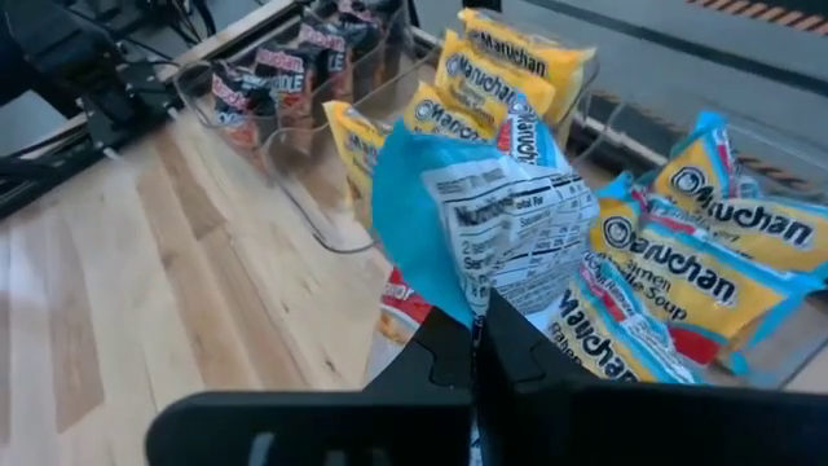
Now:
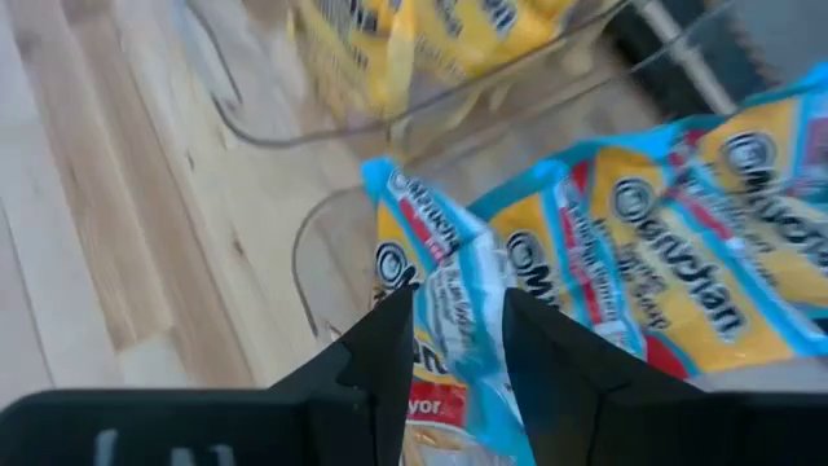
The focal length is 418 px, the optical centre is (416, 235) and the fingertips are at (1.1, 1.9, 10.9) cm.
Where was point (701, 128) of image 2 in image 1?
[650, 177]
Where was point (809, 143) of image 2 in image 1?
[724, 161]
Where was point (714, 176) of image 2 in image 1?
[673, 203]
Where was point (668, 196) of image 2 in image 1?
[642, 221]
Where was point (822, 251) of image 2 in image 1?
[770, 224]
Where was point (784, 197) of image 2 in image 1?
[728, 199]
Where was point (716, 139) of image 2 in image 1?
[662, 180]
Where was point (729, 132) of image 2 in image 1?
[669, 173]
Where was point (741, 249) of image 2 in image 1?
[708, 235]
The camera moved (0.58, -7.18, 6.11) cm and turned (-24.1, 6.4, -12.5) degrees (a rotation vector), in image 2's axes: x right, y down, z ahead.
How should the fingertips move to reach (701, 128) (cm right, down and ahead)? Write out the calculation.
In image 1: (650, 177)
Lens distortion: small
Without the rotation = (650, 177) rotated by (24.1, -6.4, 12.5) degrees = (645, 41)
Disparity in y = 41 - 128 = -87 px
Pixels from centre = 41 - 235 = -194 px
Depth = (focal length * move down - pixels from centre * move ahead) / disparity = (418 * (-7.18) - (-194) * 6.11) / (-87) = (-3001.24 - (-1185.34)) / (-87) = -1815.9 / (-87) = 20.9 cm
Right of the camera ≈ 14.5 cm
Down from the camera ≈ -5.4 cm
From the fingertips = (right, down, depth) - fingertips = (14.5, -5.4, 20.9) - (1.1, 1.9, 10.9) = (13.4, -7.3, 10.0) cm
Between the fingers? no
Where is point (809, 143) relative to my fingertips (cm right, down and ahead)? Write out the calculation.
In image 1: (724, 161)
Lens distortion: small
Without the rotation = (724, 161) rotated by (24.1, -6.4, 12.5) degrees = (721, 43)
Disparity in y = 43 - 143 = -100 px
Pixels from centre = 43 - 235 = -192 px
Depth = (focal length * move down - pixels from centre * move ahead) / disparity = (418 * (-7.18) - (-192) * 6.11) / (-100) = (-3001.24 - (-1173.12)) / (-100) = -1828.12 / (-100) = 18.3 cm
Right of the camera ≈ 17.4 cm
Down from the camera ≈ -4.1 cm
From the fingertips = (right, down, depth) - fingertips = (17.4, -4.1, 18.3) - (1.1, 1.9, 10.9) = (16.3, -6.0, 7.4) cm
Between the fingers? no
